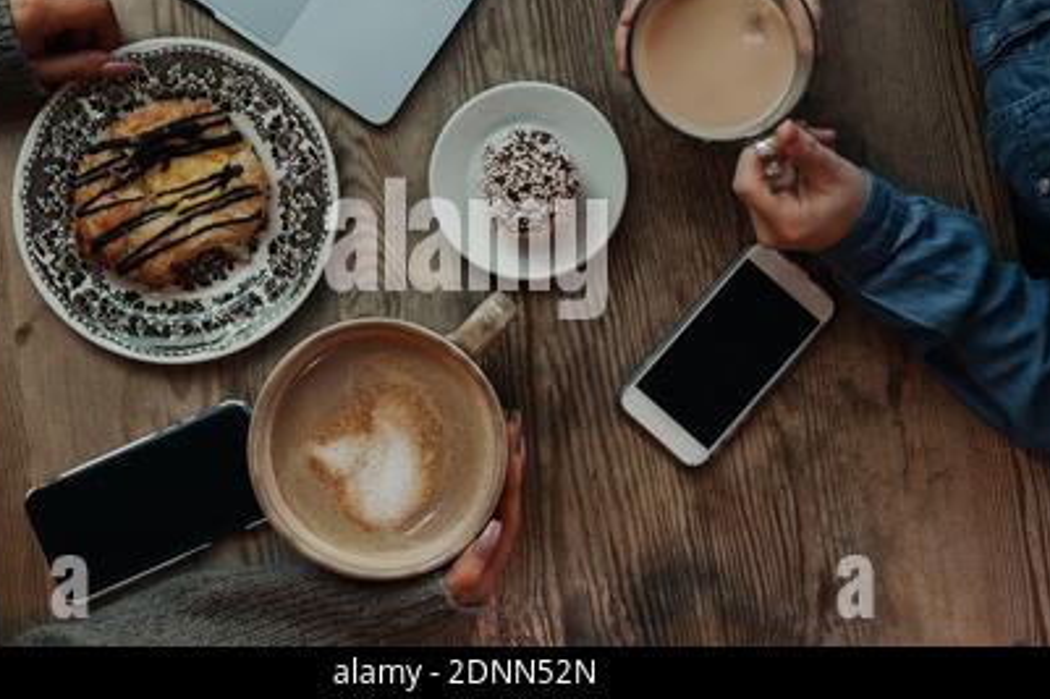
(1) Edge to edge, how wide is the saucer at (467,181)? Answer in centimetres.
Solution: 11.7 centimetres
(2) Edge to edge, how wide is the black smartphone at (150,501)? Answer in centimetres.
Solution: 7.3 centimetres
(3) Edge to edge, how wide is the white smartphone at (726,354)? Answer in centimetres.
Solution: 6.5 centimetres
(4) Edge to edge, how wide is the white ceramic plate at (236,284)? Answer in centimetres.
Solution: 19.1 centimetres
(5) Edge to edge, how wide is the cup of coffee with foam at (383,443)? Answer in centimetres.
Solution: 15.1 centimetres
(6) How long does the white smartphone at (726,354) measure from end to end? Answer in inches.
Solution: 5.1 inches
